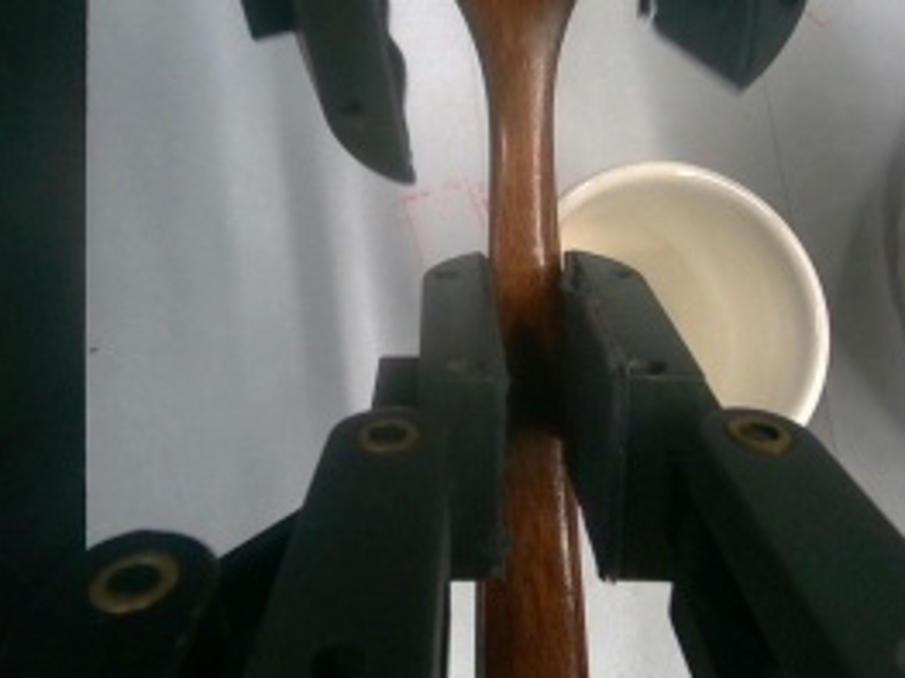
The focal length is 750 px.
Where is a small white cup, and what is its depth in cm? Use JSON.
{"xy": [662, 215], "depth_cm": 16.0}
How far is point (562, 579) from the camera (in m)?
0.09
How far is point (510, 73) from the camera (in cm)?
9.4
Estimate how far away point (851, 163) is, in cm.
23.2
